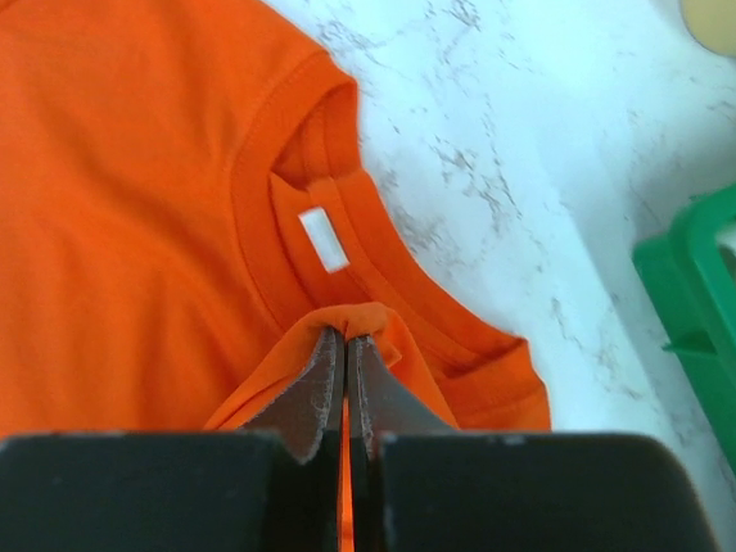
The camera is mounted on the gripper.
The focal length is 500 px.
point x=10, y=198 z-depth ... 22.8 centimeters
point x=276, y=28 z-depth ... 23.5 centimeters
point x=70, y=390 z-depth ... 22.8 centimeters
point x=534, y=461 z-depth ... 3.3 centimeters
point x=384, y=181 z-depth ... 24.7 centimeters
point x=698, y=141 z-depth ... 26.2 centimeters
